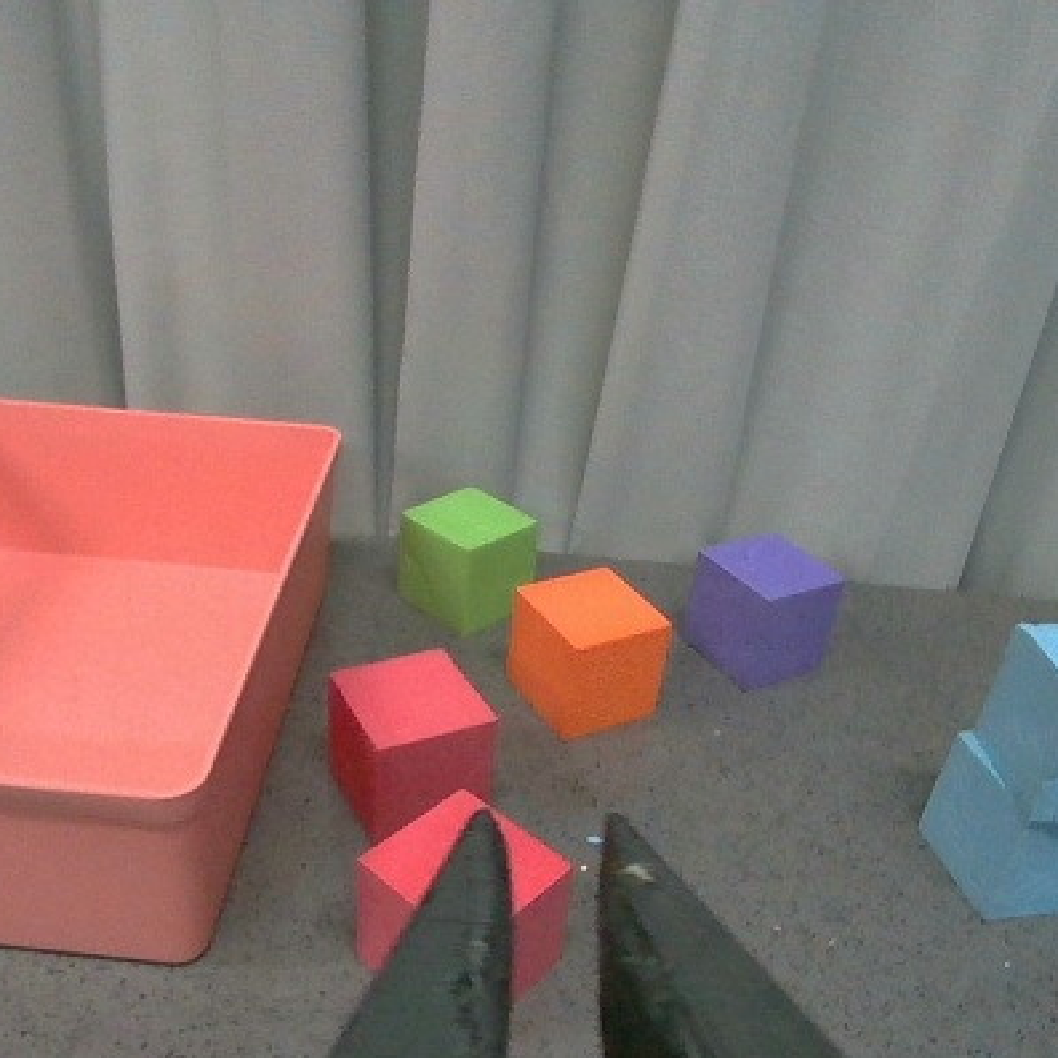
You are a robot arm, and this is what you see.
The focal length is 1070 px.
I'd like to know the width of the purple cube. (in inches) Approximately 3.2 inches
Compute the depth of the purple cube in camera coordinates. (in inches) Approximately 22.7 inches
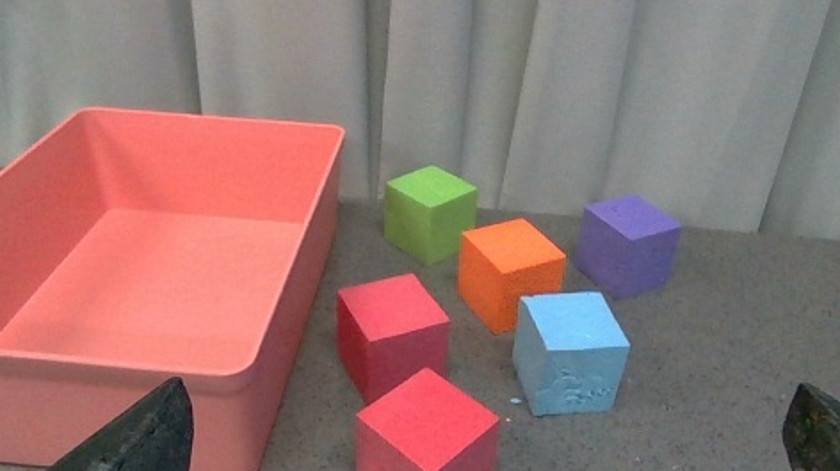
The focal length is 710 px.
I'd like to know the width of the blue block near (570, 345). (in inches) Approximately 3.2 inches
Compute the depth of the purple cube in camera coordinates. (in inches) Approximately 22.7 inches
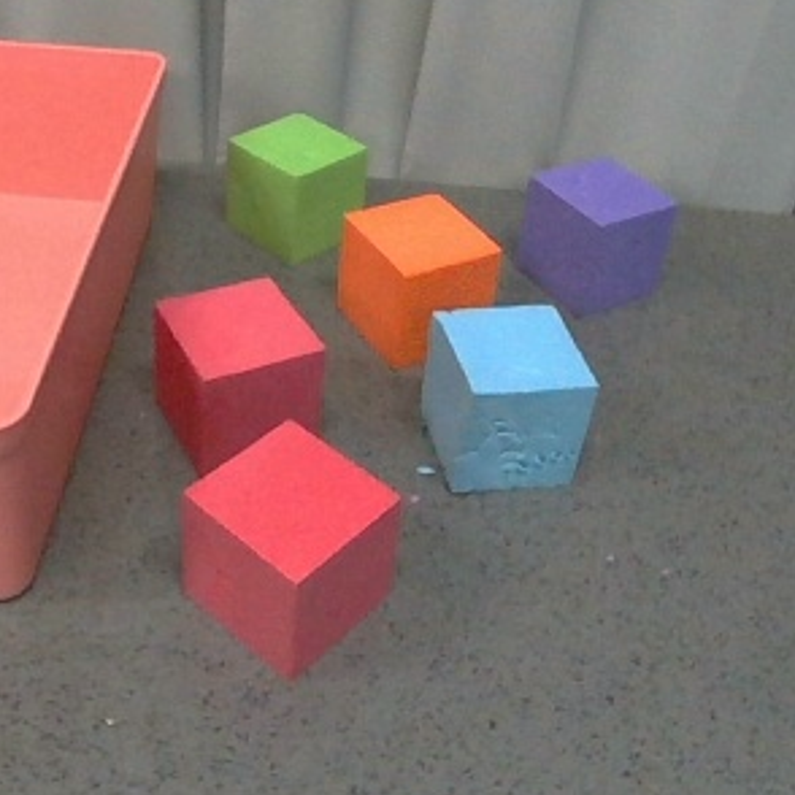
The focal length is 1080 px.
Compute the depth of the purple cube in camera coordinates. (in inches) Approximately 22.8 inches
